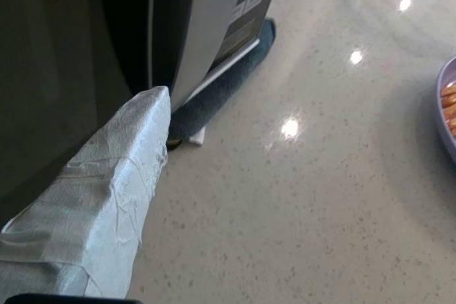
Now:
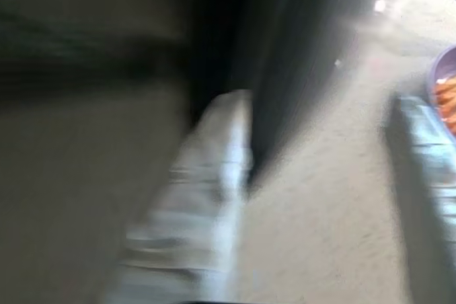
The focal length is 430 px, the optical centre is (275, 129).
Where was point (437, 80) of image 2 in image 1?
[444, 83]
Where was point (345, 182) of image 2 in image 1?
[346, 168]
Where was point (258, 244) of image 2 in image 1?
[261, 215]
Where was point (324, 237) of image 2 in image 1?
[321, 216]
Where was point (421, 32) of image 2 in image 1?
[437, 35]
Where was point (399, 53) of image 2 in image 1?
[412, 54]
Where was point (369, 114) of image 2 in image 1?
[377, 108]
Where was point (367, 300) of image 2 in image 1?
[354, 276]
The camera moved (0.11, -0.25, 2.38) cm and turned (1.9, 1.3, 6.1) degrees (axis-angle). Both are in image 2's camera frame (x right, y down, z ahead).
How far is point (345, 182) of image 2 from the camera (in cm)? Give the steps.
In image 1: (346, 168)
Lens distortion: small
With the camera's turn undone = (346, 168) rotated by (-1.9, -1.3, -6.1) degrees = (341, 175)
Parallax in y = 175 - 182 = -7 px, too small to triangulate
Depth ~ 31.9 cm
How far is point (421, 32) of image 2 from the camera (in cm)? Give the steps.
In image 1: (437, 35)
Lens distortion: small
With the camera's turn undone = (437, 35) rotated by (-1.9, -1.3, -6.1) degrees = (415, 35)
Parallax in x = 415 - 421 = -6 px, too small to triangulate
Depth ~ 47.1 cm
